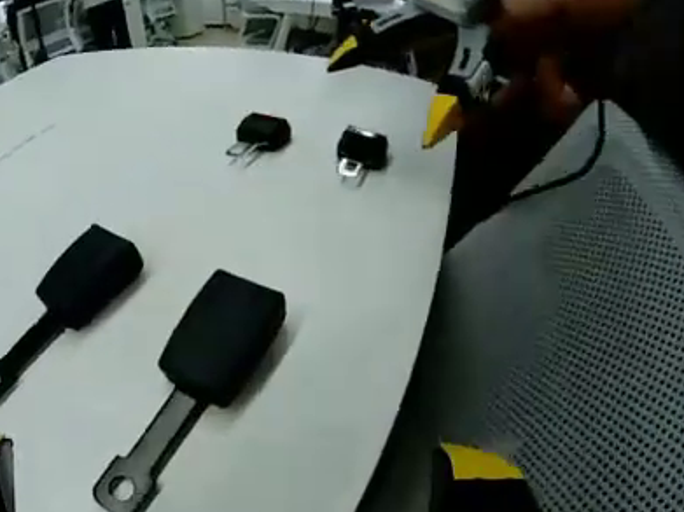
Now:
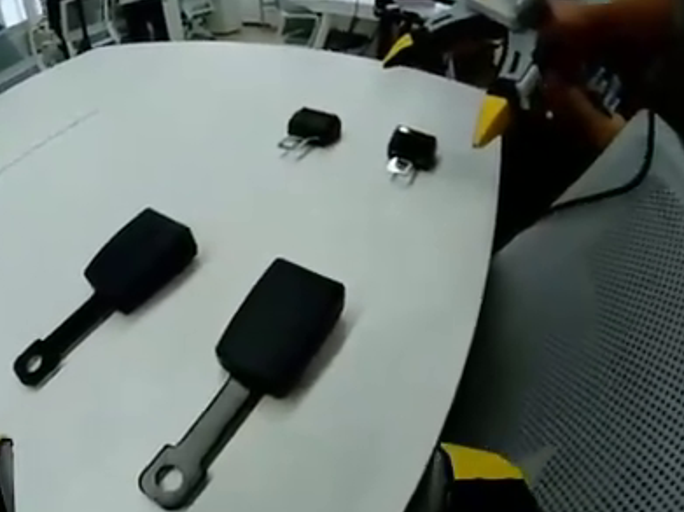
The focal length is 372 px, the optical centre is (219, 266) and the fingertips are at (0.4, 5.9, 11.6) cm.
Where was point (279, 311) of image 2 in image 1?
[220, 323]
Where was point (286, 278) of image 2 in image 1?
[226, 290]
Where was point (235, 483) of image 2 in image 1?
[185, 491]
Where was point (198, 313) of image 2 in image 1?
[143, 327]
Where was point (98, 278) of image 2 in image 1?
[49, 296]
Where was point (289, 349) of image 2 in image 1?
[232, 359]
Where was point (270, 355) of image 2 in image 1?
[213, 366]
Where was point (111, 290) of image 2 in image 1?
[61, 308]
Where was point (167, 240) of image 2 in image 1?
[112, 256]
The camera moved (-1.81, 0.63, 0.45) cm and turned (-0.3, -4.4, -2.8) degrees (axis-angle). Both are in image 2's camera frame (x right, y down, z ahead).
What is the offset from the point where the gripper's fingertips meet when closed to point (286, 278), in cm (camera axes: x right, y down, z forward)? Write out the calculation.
In image 1: (226, 290)
Lens distortion: small
Without the rotation = (226, 290) rotated by (0.3, 4.4, 2.8) degrees = (254, 289)
Disparity in x = 254 - 286 = -32 px
Pixels from centre = 254 - 219 = 35 px
Depth = (focal length * move right - pixels from centre * move ahead) / disparity = (372 * (-1.81) - 35 * 0.45) / (-32) = (-673.32 - 15.75) / (-32) = -689.07 / (-32) = 21.5 cm
Right of the camera = (x - centre x) * depth / focal length = (286 - 219) * 21.5 / 372 = 3.9 cm
Down from the camera = (y - centre y) * depth / focal length = (278 - 266) * 21.5 / 372 = 0.7 cm
From the fingertips = (right, down, depth) - fingertips = (3.9, 0.7, 21.5) - (0.4, 5.9, 11.6) = (3.5, -5.2, 9.9) cm
Between the fingers? no
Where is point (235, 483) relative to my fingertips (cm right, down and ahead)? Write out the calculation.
In image 1: (185, 491)
Lens distortion: too large to triangulate
Depth by eye ≈ 15.9 cm
Right of the camera ≈ 0.8 cm
Down from the camera ≈ 10.6 cm
From the fingertips = (right, down, depth) - fingertips = (0.8, 10.6, 15.9) - (0.4, 5.9, 11.6) = (0.4, 4.7, 4.3) cm
Between the fingers? no
